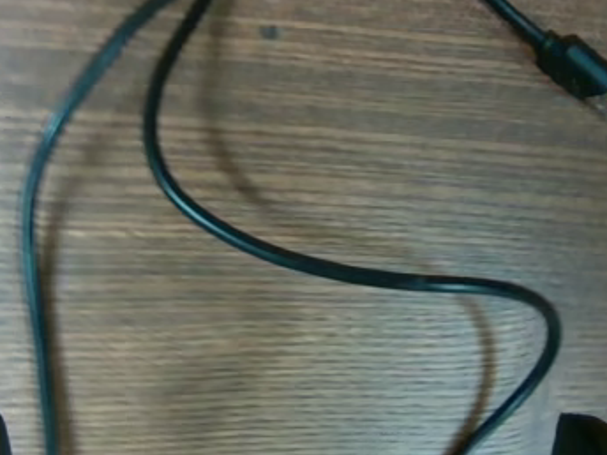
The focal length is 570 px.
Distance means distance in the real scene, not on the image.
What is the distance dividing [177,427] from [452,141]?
0.334ft

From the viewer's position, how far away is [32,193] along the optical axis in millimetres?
129

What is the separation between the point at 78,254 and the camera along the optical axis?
13.3cm

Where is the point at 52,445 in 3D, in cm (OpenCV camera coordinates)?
(-6.0, 5.2, 13.3)

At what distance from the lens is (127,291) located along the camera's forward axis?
5.36 inches

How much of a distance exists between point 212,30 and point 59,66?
0.037 meters

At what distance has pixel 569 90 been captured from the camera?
159 mm

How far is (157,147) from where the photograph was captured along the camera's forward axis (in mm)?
135

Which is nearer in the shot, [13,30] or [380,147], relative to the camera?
[13,30]

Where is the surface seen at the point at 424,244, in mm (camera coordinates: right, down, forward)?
(32, 4, 153)

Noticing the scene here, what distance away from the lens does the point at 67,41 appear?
0.426 ft

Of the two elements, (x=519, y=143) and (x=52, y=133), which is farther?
(x=519, y=143)

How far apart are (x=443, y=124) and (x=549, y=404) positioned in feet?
0.281

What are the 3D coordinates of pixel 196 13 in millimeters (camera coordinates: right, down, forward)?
(-25, -51, 134)

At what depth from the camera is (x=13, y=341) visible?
0.131 m

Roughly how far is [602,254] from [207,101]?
0.119m

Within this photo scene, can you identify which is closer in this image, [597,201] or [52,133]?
[52,133]

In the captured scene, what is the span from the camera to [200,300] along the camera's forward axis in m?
0.140

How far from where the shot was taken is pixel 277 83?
0.141m

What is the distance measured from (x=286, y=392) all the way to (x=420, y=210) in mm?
59

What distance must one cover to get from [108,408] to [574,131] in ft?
0.471
